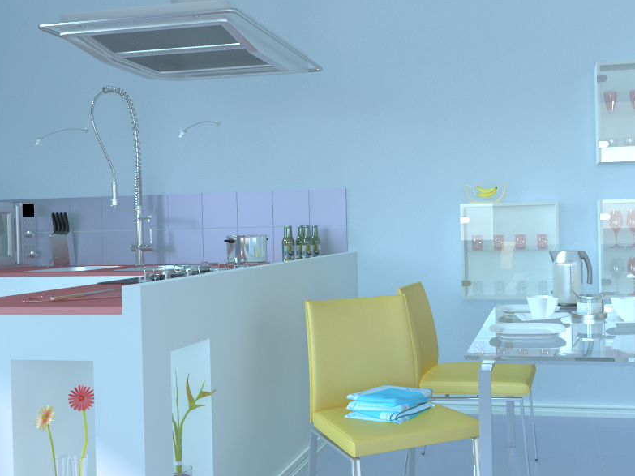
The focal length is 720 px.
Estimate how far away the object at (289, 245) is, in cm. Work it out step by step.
Opposite edges: (288, 225), (288, 260)
Actual size ≈ 16.8 cm
Apparent size = 260 - 225 = 35 px
Distance = focal length * actual size / apparent size = 720 * 16.8 / 35 = 345.6 cm
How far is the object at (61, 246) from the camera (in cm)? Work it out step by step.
Opposite edges: (61, 233), (64, 266)
Actual size ≈ 17.8 cm
Apparent size = sqrt((64 - 61)^2 + (266 - 233)^2) = 33 px
Distance = focal length * actual size / apparent size = 720 * 17.8 / 33 = 388.4 cm
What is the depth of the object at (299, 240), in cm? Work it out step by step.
Opposite edges: (299, 225), (298, 259)
Actual size ≈ 16.3 cm
Apparent size = sqrt((299 - 298)^2 + (259 - 225)^2) = 34 px
Distance = focal length * actual size / apparent size = 720 * 16.3 / 34 = 345.2 cm
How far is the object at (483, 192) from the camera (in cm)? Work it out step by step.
Opposite edges: (464, 190), (506, 190)
Actual size ≈ 19.7 cm
Apparent size = 506 - 464 = 42 px
Distance = focal length * actual size / apparent size = 720 * 19.7 / 42 = 337.7 cm
